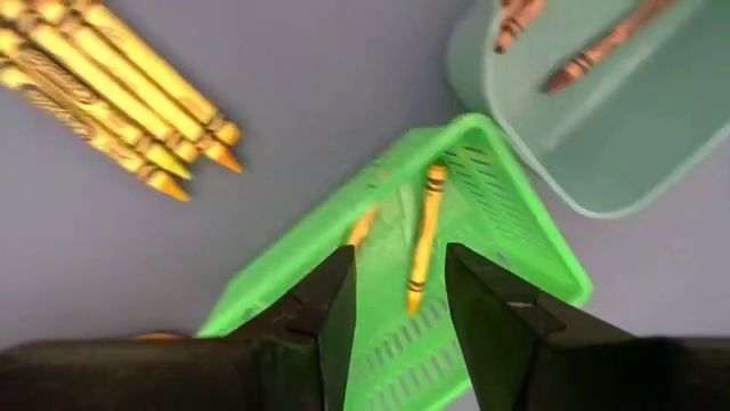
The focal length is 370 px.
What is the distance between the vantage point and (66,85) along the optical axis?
14.3 cm

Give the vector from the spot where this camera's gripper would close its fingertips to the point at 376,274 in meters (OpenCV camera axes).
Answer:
(-0.004, 0.021, 0.102)

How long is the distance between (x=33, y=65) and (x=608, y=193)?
0.237 m

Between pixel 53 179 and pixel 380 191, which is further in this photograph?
pixel 53 179

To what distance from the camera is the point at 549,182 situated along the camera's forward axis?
0.141m

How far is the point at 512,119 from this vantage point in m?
0.191

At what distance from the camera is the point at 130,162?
0.518 ft

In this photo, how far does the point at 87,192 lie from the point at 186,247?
1.91 inches

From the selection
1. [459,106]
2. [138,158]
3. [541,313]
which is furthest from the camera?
[459,106]

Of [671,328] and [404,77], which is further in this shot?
[671,328]

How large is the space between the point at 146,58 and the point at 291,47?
57 mm

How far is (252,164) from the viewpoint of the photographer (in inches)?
6.91

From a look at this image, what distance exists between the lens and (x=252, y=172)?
0.177m

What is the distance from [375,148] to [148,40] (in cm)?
10.7

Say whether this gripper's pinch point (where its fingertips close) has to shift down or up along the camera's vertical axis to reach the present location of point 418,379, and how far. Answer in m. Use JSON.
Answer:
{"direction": "down", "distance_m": 0.073}

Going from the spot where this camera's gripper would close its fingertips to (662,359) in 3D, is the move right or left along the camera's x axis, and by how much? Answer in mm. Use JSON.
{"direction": "right", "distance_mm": 19}

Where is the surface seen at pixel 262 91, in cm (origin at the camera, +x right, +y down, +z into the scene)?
(-4.6, -5.1, 16.5)

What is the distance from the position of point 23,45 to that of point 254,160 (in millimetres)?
92

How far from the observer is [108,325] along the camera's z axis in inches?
7.54

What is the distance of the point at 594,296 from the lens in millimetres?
254

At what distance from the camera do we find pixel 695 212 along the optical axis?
0.801 ft

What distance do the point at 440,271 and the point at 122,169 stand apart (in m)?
0.171

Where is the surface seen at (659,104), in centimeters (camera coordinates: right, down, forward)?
(13.8, -4.8, 17.3)

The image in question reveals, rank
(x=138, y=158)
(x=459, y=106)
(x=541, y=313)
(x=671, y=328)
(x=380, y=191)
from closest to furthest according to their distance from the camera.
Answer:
(x=541, y=313) → (x=380, y=191) → (x=138, y=158) → (x=459, y=106) → (x=671, y=328)

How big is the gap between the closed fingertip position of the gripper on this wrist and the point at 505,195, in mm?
75

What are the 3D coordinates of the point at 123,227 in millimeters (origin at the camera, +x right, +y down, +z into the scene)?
(-115, 10, 174)
